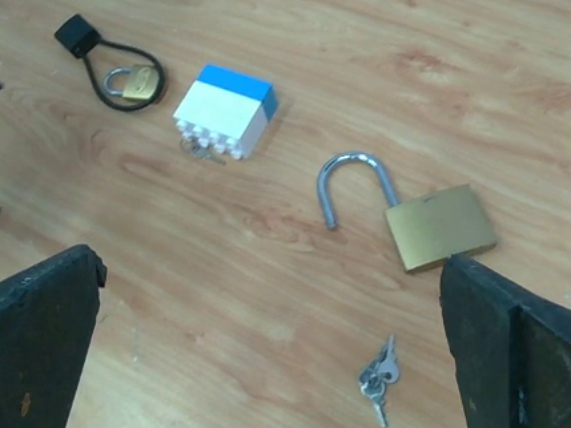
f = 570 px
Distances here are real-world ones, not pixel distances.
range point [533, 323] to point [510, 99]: 41.1 centimeters
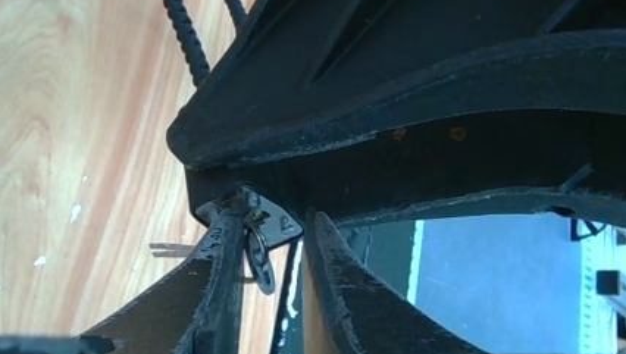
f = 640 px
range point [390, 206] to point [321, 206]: 1.8 centimeters
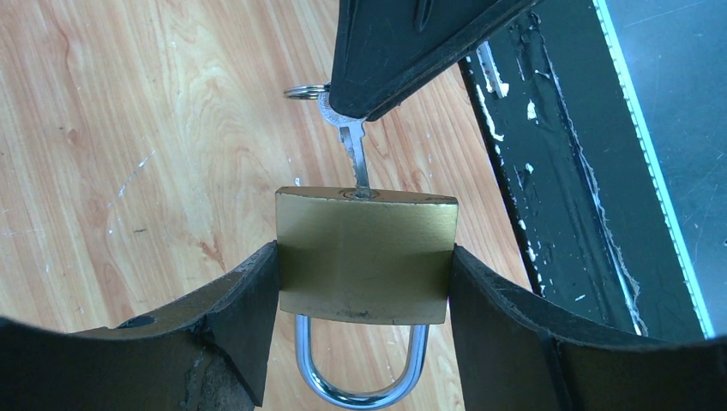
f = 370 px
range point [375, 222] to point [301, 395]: 16.9 centimeters
